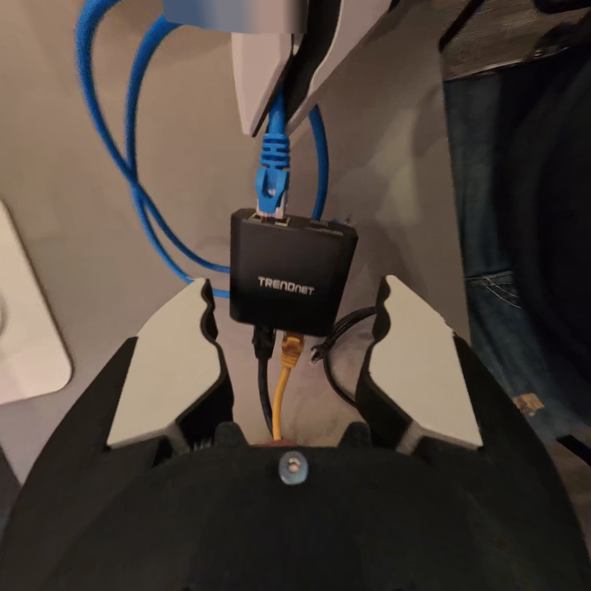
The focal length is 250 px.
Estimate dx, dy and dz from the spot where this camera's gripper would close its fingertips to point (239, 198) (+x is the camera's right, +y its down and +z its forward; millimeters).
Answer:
(-57, -89, 113)

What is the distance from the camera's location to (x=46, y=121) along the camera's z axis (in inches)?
9.49

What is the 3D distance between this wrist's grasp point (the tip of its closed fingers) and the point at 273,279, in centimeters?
3.7

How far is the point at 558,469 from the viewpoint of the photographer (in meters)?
1.15

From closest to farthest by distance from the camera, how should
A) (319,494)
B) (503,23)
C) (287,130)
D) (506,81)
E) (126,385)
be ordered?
1. (319,494)
2. (126,385)
3. (287,130)
4. (506,81)
5. (503,23)

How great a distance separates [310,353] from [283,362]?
0.15 m

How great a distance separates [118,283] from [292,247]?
0.26m

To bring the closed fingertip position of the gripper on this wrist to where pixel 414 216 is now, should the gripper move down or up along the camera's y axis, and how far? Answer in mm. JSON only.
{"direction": "up", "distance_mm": 72}

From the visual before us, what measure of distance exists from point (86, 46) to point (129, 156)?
0.159 ft

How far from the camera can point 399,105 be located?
9.46 inches

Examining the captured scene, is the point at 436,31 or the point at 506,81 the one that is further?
the point at 506,81

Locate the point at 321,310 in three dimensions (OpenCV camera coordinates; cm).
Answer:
(1.2, 0.7, 11.4)

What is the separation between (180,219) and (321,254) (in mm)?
215

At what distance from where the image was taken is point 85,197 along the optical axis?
25.4 cm

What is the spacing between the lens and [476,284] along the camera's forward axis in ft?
0.95

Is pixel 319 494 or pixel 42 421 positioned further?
pixel 42 421

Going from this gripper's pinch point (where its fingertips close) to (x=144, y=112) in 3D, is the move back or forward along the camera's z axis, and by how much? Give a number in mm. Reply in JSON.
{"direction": "forward", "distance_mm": 98}

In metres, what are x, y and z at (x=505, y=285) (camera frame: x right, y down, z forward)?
(0.231, -0.011, 0.273)

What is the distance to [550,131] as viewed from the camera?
208mm

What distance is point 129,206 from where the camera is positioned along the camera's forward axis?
25.6cm

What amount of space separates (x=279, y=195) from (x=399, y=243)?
20.8 centimetres

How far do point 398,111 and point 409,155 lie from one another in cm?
4.1

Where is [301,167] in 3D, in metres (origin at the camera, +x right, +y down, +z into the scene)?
(0.006, -0.129, 0.250)

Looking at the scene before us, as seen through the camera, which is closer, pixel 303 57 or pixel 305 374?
pixel 303 57

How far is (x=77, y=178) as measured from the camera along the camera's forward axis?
0.822 ft

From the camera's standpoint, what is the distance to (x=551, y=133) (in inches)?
8.18

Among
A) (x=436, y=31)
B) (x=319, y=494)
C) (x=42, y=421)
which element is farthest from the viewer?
(x=42, y=421)
